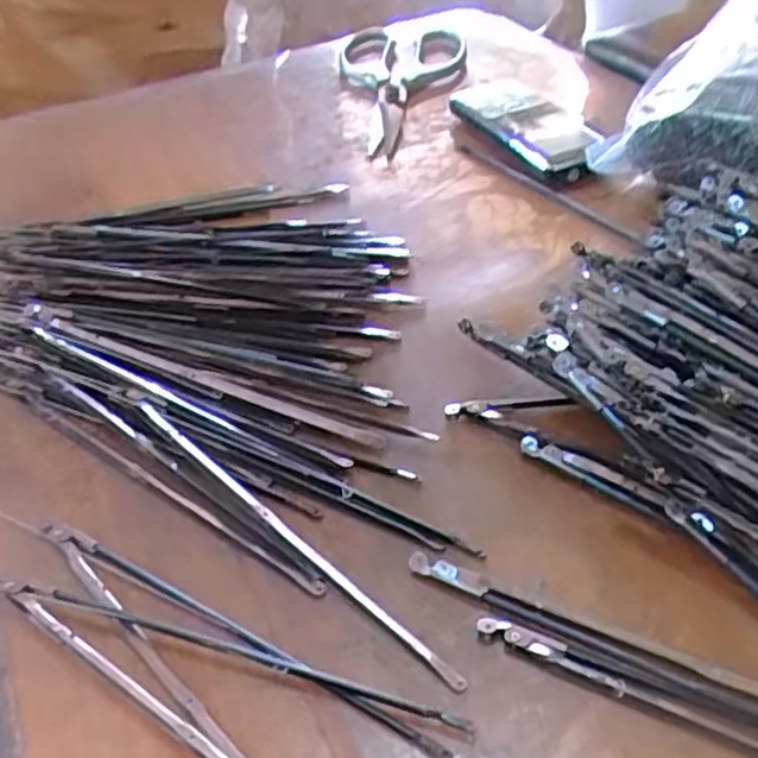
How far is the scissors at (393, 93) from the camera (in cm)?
58.5
